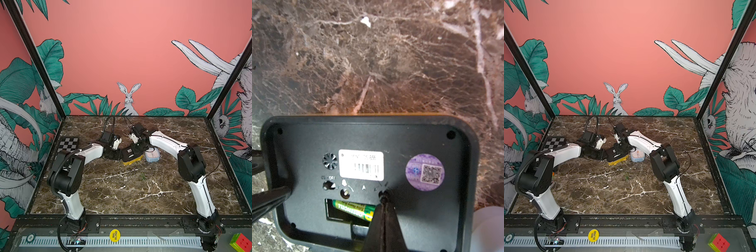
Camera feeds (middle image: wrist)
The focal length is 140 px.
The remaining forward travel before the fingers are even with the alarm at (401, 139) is 1 cm.
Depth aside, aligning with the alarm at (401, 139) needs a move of 1 cm right and 4 cm up.
